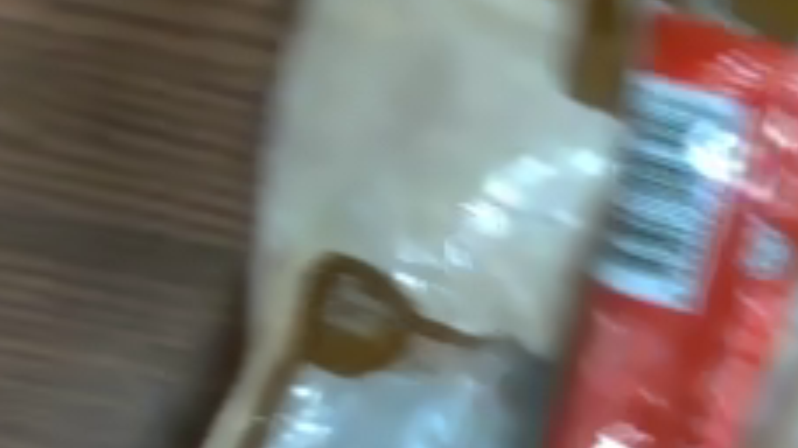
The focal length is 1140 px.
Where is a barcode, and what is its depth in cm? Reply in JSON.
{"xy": [680, 148], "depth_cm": 16.8}
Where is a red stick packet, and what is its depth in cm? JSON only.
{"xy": [750, 113], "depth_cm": 16.5}
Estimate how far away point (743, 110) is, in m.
0.165
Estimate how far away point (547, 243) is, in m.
0.181
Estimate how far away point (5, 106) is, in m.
0.210
